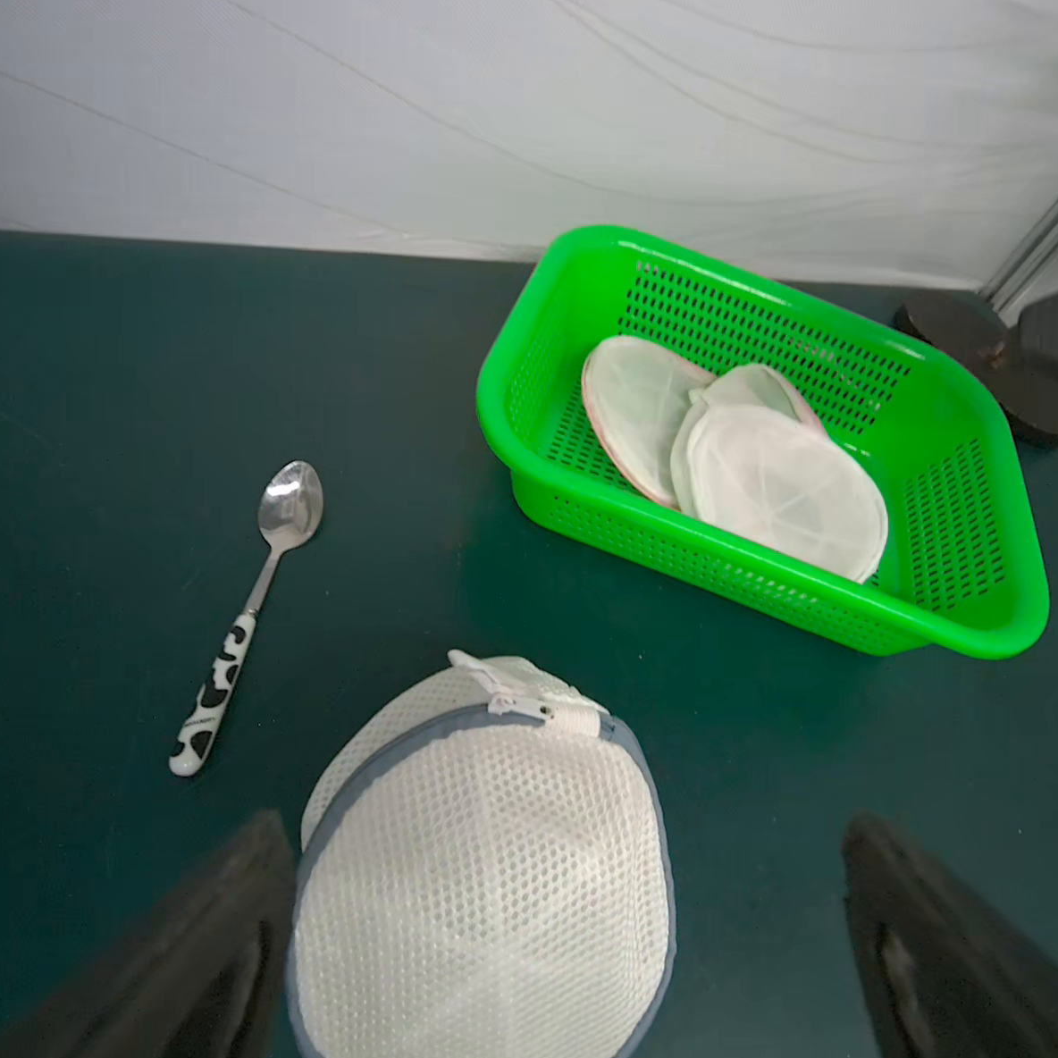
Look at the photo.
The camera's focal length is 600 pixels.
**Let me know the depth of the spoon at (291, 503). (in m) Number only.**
0.372

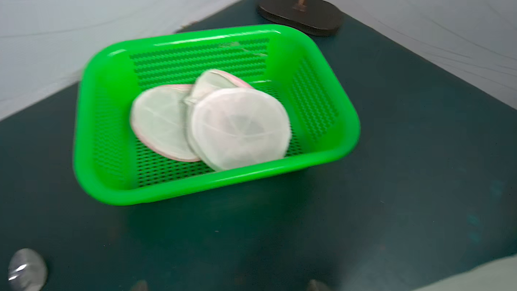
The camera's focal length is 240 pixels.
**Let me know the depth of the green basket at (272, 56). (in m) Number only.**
0.459

